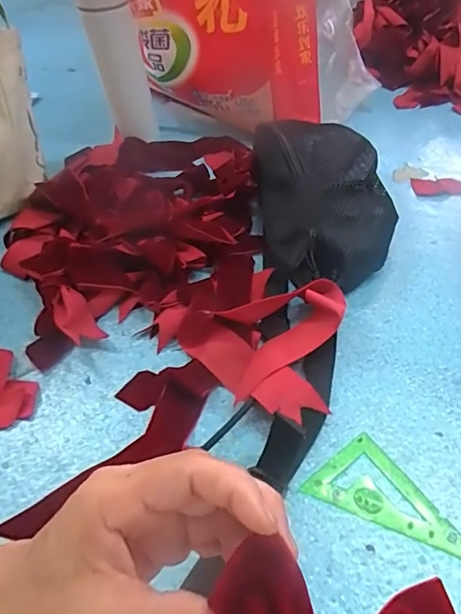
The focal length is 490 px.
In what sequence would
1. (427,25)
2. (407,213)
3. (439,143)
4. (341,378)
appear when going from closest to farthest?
(341,378) < (407,213) < (439,143) < (427,25)

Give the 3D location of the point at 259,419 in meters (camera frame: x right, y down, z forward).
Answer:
(0.026, 0.087, 0.409)

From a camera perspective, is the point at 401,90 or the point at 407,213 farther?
the point at 401,90

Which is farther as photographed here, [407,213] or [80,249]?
[407,213]

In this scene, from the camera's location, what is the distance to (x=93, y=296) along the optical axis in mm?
492

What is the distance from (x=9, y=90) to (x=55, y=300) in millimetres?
243

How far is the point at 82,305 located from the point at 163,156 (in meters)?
0.288

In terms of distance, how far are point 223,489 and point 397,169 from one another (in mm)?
514

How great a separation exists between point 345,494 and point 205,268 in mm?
258

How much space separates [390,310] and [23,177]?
43.8 cm

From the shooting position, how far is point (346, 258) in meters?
0.469

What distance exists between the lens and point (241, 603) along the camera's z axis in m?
0.215

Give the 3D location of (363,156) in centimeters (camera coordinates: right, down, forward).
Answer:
(15.5, -17.6, 53.0)

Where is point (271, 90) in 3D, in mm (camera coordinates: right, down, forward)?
(53, -282, 596)

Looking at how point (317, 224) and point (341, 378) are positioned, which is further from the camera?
point (317, 224)

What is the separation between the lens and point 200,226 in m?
0.495

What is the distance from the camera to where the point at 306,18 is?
1.931 ft

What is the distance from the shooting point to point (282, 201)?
19.64 inches

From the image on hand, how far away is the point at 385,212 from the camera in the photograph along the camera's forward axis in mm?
481

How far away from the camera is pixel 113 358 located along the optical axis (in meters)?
0.467

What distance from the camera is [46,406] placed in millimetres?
442

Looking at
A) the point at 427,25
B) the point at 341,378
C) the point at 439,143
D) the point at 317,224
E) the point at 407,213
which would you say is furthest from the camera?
the point at 427,25

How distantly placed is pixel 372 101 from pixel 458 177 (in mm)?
227
